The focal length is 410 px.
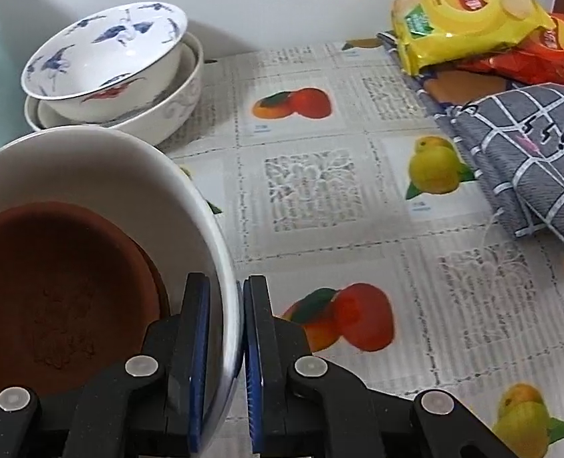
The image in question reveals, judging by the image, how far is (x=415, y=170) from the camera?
358 mm

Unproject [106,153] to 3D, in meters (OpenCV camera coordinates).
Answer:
(-0.055, -0.024, 0.121)

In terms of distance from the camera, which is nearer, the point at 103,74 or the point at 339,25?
the point at 103,74

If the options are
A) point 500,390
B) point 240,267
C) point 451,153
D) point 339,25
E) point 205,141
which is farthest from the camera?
point 339,25

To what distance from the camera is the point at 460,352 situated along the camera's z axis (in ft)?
0.877

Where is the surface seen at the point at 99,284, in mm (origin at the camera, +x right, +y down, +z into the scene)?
(-56, 18, 120)

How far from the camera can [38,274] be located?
117mm

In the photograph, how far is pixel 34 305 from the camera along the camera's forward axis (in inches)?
4.55

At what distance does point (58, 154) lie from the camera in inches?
4.83

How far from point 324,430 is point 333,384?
11 mm

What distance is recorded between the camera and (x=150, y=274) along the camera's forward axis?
112mm

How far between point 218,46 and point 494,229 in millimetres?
387

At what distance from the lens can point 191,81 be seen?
13.75 inches

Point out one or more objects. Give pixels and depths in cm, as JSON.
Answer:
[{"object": "clay dish", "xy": [43, 300], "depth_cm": 11.7}]

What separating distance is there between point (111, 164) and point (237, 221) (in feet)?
0.716

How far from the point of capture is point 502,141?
306 mm

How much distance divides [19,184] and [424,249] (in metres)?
0.283

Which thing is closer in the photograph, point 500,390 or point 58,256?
point 58,256
